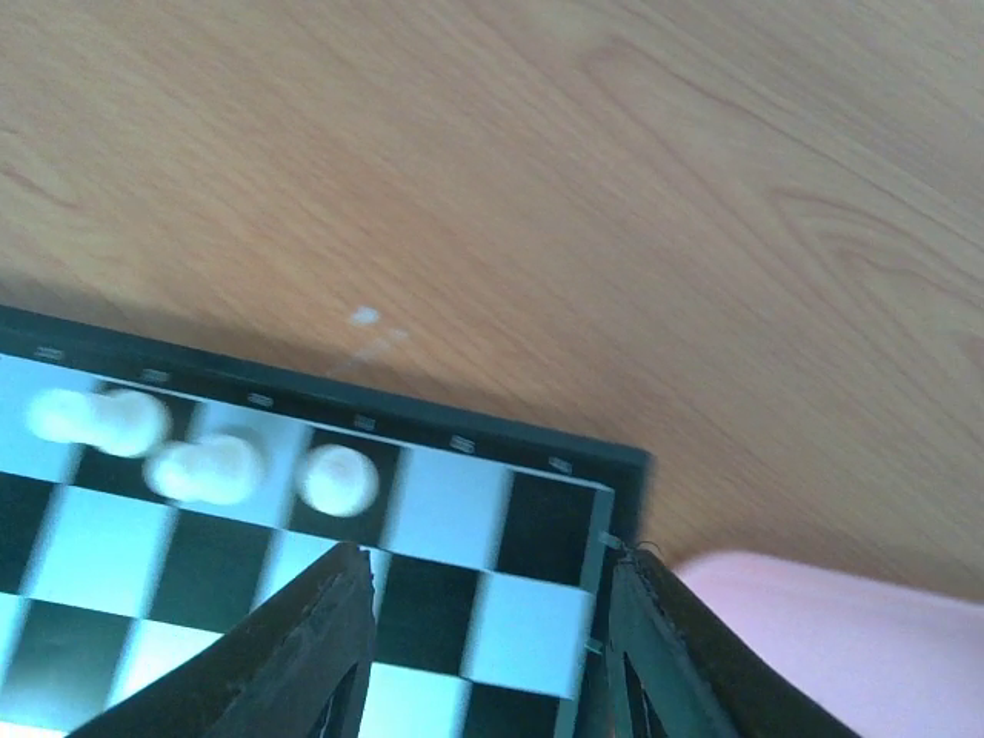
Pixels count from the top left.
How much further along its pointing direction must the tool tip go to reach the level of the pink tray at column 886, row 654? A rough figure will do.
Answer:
~7 centimeters
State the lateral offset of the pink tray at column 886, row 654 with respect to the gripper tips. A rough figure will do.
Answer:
Right: 13 centimeters
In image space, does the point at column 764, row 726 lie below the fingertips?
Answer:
Yes
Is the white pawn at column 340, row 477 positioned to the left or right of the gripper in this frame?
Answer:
Left
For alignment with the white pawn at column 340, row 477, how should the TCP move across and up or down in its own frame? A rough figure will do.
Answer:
Left: 5 centimeters and down: 3 centimeters
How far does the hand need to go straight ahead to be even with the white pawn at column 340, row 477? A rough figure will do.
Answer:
~7 centimeters
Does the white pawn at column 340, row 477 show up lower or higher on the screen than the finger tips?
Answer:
Higher
